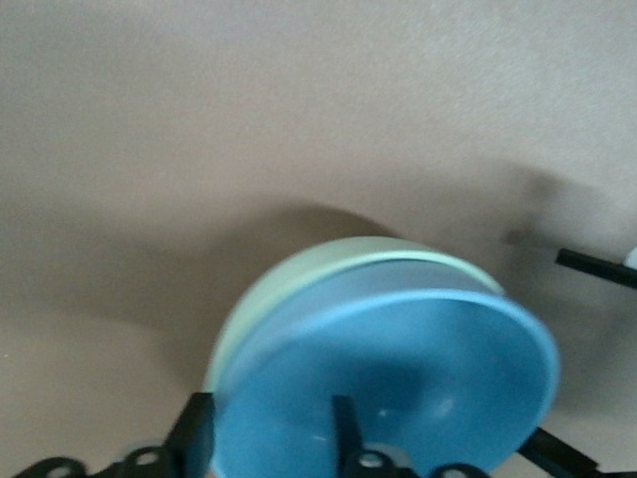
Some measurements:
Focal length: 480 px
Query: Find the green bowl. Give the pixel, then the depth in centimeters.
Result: x=272, y=290, 16.8 centimetres
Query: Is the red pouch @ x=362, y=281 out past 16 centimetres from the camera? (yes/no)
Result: There isn't a red pouch in this view.
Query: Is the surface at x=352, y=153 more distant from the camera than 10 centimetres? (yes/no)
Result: Yes.
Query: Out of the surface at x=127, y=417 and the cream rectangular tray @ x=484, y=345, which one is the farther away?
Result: I'd need a view that shows the cream rectangular tray, and this one doesn't.
